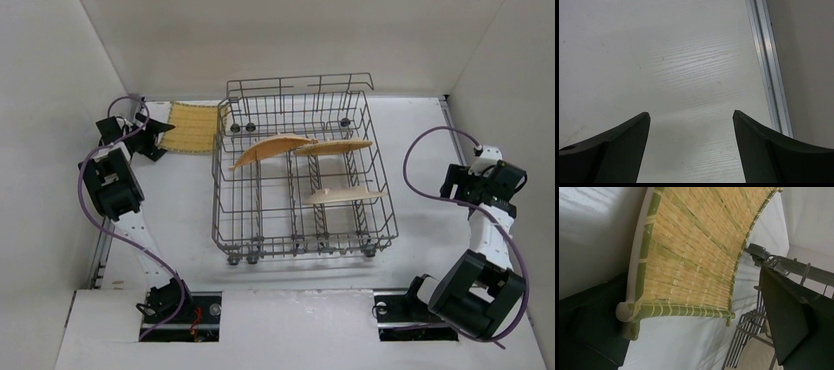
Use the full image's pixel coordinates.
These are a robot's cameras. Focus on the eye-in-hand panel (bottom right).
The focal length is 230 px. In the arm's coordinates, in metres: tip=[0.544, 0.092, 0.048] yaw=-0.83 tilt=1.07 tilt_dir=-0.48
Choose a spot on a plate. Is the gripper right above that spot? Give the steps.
Plate: pixel (700, 214)
Going straight down, the gripper lands at: (670, 258)
Gap right in the picture: about 0.043 m
Gap up in the picture: about 0.016 m
Picture right, in the arm's axes = (cos(yaw), sin(yaw)) = (cos(-0.83), sin(-0.83)) = (0.675, -0.738)
Picture up, in the arm's axes = (-sin(yaw), cos(yaw)) = (0.738, 0.675)
Move = gap right * picture right + gap up * picture up = 0.043 * (0.675, -0.738) + 0.016 * (0.738, 0.675) = (0.041, -0.021) m
Goal = tip + move = (0.544, 0.092) + (0.041, -0.021) = (0.585, 0.071) m
Distance to move = sqrt(0.041^2 + (-0.021)^2) = 0.046 m
Lined up (within 0.02 m)? 0.046 >= 0.02, so no
